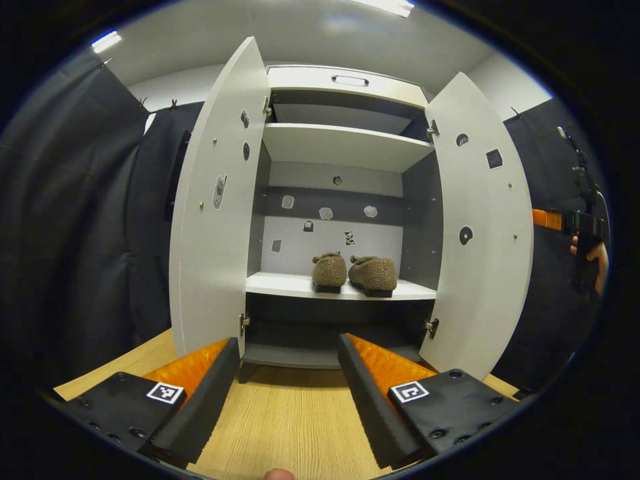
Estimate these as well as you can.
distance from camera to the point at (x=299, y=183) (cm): 72.1
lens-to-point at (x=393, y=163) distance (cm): 67.1
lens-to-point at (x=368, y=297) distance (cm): 44.9
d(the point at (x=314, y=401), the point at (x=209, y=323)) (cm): 42.5
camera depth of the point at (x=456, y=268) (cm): 44.8
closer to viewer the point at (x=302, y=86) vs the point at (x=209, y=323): point at (x=209, y=323)
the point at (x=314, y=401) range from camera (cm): 42.8
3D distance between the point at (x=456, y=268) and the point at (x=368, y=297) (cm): 24.1
